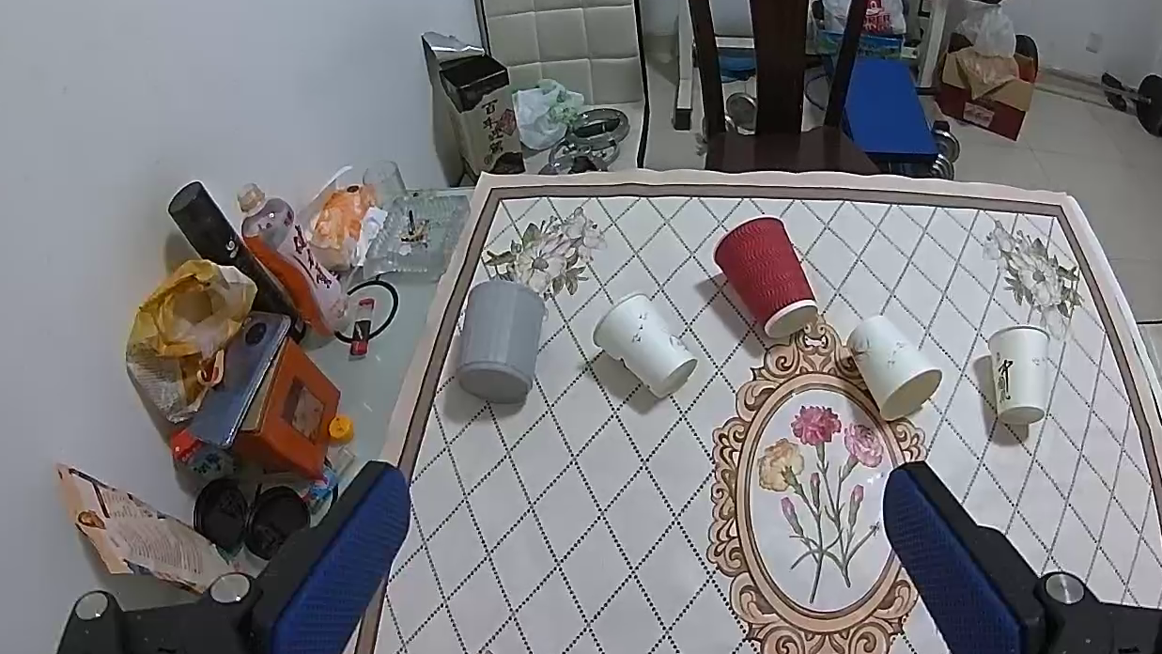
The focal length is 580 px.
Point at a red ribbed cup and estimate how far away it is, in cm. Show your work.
Location: (766, 276)
Opposite edges: (740, 224), (793, 335)
Apparent size = √((793 - 740)² + (335 - 224)²) = 123 px
Physical size ≈ 13.0 cm
Distance = focal length × physical size / apparent size = 580 × 13.0 / 123 = 61.3 cm
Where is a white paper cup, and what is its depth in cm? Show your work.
Location: (643, 344)
Opposite edges: (625, 368), (667, 326)
Apparent size = √((667 - 625)² + (368 - 326)²) = 59 px
Physical size ≈ 5.8 cm
Distance = focal length × physical size / apparent size = 580 × 5.8 / 59 = 57.0 cm
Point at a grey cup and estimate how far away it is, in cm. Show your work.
Location: (502, 340)
Opposite edges: (489, 402), (510, 282)
Apparent size = √((510 - 489)² + (402 - 282)²) = 122 px
Physical size ≈ 12.6 cm
Distance = focal length × physical size / apparent size = 580 × 12.6 / 122 = 59.9 cm
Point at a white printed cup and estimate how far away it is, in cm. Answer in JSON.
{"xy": [1018, 373], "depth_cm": 49.3}
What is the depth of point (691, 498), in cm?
51.0
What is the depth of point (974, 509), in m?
0.47
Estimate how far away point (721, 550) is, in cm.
47.7
